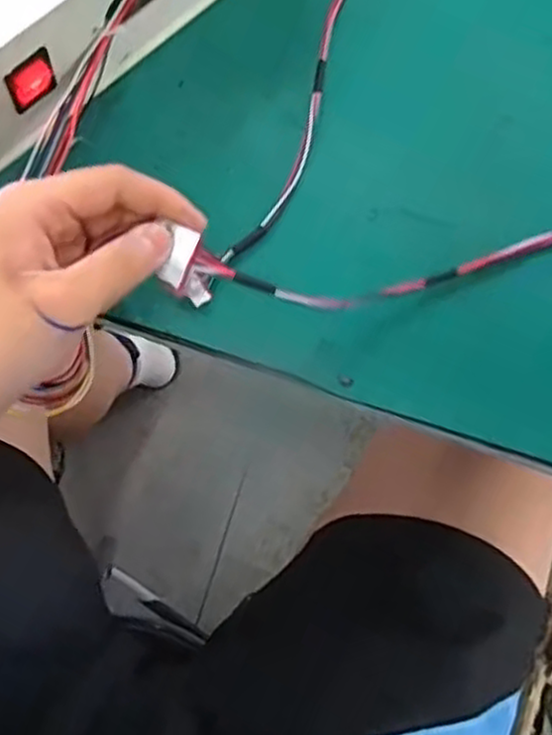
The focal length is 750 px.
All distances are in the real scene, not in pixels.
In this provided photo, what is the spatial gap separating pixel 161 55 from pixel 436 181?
166 mm

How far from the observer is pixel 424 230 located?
406 millimetres

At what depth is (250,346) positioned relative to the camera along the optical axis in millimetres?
375

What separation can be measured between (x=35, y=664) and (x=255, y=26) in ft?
1.560

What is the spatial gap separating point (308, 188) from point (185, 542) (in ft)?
2.391

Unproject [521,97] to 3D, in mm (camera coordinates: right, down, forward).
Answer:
(136, -152, 425)

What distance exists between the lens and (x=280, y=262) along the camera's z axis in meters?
0.387

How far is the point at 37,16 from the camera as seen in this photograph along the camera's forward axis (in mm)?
315

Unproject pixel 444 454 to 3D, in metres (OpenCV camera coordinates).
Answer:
(0.131, 0.067, 0.614)

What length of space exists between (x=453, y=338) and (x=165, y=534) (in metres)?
0.722

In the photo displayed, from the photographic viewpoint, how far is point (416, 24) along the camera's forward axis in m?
0.424

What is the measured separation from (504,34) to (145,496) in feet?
2.563

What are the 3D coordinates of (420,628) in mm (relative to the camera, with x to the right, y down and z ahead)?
(90, 166, 501)

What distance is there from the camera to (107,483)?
1.045 meters

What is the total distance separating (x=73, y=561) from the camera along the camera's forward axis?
587 millimetres

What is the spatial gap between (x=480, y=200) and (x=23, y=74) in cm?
24.4

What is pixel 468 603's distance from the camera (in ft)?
1.652

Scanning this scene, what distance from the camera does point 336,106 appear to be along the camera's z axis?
0.405 metres
